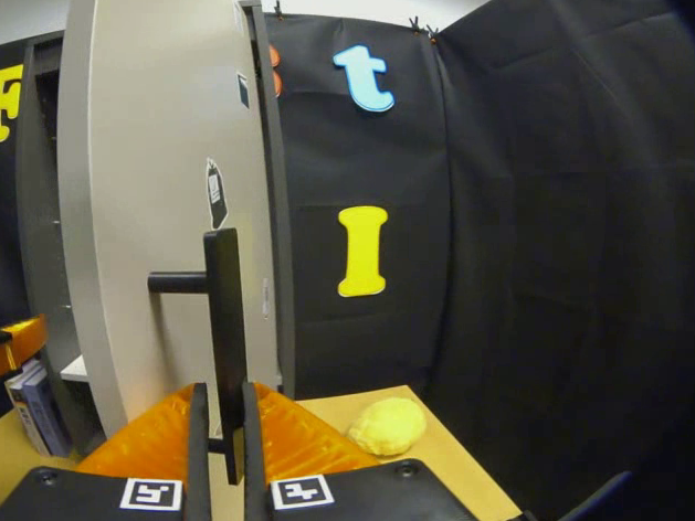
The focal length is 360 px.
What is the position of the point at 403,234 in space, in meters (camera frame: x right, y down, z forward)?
(0.167, -0.080, 1.028)

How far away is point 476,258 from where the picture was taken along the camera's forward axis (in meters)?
0.980

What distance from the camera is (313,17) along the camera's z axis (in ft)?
2.794

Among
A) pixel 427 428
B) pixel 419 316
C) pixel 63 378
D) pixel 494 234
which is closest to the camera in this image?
pixel 63 378

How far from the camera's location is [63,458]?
0.437 meters

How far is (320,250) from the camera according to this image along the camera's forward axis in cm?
95.4

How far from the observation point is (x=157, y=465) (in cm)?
7.2

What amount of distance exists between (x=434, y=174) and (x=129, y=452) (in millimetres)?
1068

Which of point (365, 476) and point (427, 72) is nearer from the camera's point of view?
point (365, 476)

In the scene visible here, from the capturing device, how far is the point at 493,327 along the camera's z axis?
3.010 feet

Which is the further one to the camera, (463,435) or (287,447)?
(463,435)

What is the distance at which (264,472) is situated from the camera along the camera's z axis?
7.5cm

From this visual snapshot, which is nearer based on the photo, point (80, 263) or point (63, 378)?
point (80, 263)

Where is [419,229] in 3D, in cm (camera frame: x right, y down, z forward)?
(21.7, -9.8, 104.1)

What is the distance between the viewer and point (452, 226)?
3.499ft

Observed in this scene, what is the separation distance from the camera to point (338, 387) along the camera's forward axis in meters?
1.060

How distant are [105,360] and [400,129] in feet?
3.364

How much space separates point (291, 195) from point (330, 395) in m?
0.698

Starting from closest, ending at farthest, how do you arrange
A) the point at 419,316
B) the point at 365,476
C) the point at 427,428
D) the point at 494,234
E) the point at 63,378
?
the point at 365,476 < the point at 63,378 < the point at 427,428 < the point at 494,234 < the point at 419,316

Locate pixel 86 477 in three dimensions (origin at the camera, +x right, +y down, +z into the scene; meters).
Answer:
(-0.052, 0.062, 0.052)

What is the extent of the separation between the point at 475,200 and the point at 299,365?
0.726 m

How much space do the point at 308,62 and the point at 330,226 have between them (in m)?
0.528
